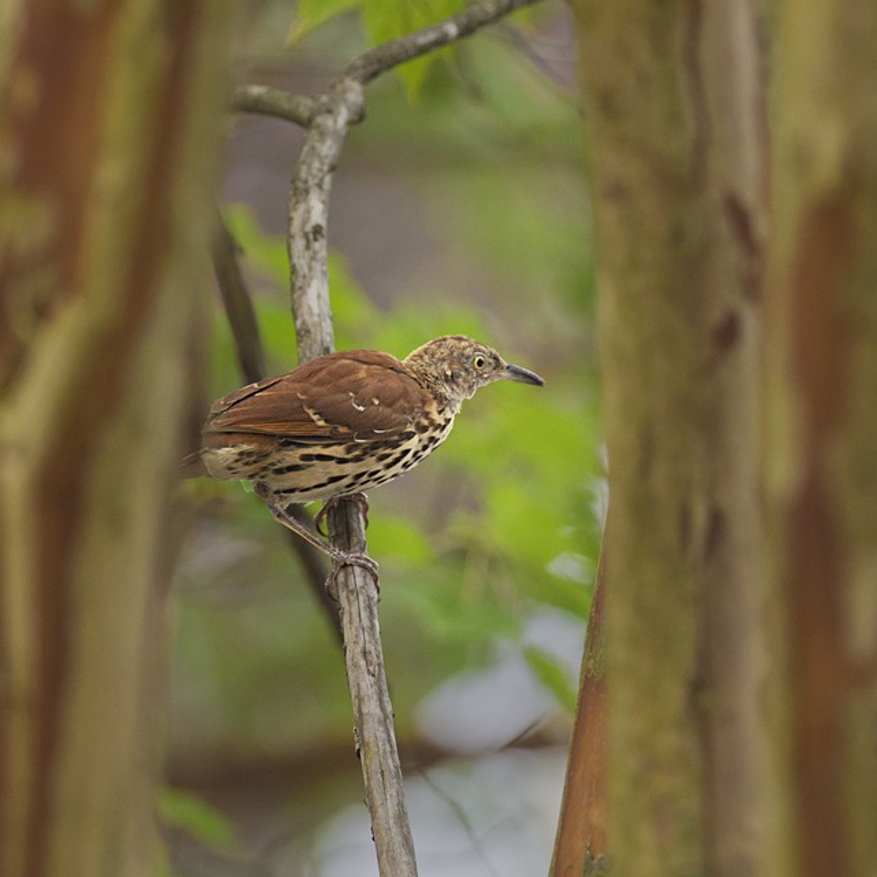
Say whether the brown thrasher is located less than 70 centimeters from the camera that shot this.

No.

How far away does the bare branch at [370, 700] sit from the point where this was shot in cm?

77.9 centimeters.

How much distance lies between the spot at pixel [277, 339] and the brown thrasher at [344, 425], point to point in cm?

7.9 centimeters.

Would you say the spot at pixel [93, 663] sits under 100 centimeters away from the camera?

Yes.

